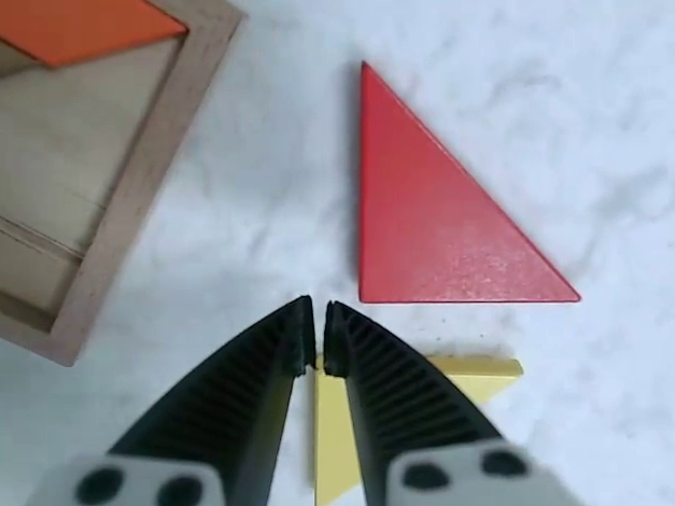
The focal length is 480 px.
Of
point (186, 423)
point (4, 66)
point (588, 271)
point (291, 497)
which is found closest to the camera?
point (186, 423)

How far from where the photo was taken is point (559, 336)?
0.519 feet

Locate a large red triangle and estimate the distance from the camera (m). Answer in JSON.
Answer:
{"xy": [437, 223], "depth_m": 0.135}

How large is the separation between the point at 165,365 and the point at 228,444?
9.3 centimetres

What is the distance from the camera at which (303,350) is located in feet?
0.386

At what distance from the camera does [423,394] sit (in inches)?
3.82

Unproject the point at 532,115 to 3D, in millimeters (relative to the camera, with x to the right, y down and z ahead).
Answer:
(53, -37, 131)

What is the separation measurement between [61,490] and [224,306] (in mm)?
89

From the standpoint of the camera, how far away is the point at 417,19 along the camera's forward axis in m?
0.124

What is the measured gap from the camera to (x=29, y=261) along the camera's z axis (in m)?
0.151

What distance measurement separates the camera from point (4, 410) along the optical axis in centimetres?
17.7

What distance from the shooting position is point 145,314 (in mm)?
160

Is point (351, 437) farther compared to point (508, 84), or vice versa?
point (351, 437)

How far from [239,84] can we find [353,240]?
54mm

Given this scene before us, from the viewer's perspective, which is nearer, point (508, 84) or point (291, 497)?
point (508, 84)

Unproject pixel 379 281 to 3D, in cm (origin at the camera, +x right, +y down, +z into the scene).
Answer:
(1.2, 0.8, 14.2)

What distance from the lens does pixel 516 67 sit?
0.416 feet

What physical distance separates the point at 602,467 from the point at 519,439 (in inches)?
1.43
